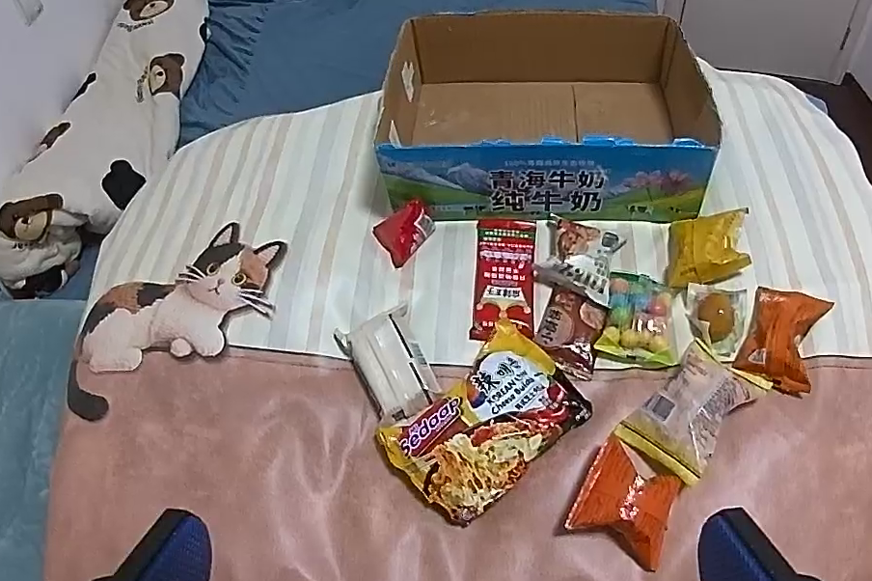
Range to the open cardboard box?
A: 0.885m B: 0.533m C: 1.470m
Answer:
B
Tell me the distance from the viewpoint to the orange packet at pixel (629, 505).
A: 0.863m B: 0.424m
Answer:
B
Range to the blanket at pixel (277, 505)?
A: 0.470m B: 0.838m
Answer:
A
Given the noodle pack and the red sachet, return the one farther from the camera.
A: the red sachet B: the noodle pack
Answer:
A
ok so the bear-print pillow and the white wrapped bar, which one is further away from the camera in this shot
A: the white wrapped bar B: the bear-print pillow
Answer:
B
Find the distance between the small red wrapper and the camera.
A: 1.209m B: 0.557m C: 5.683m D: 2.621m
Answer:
B
